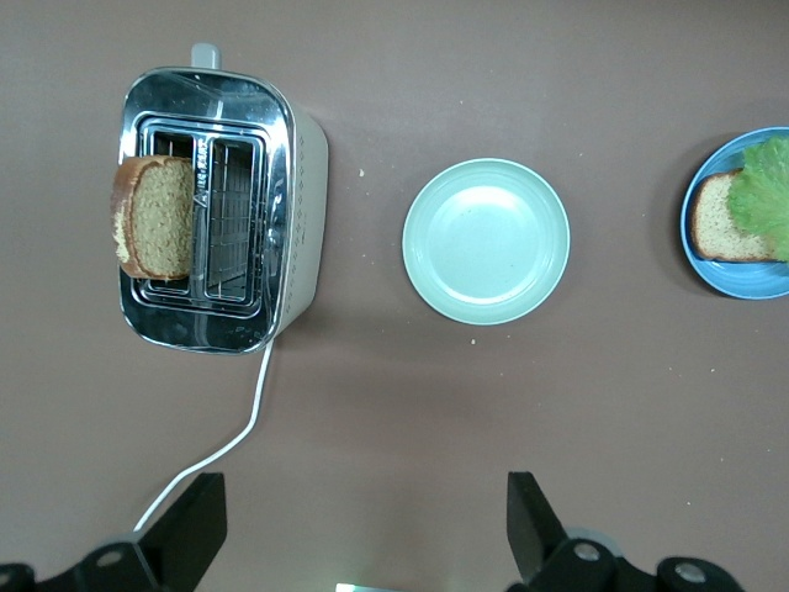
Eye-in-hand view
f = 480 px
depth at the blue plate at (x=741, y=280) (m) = 0.578
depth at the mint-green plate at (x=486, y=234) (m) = 0.584
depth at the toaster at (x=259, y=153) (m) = 0.404
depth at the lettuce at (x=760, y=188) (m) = 0.530
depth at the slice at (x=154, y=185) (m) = 0.389
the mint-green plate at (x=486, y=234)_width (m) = 0.197
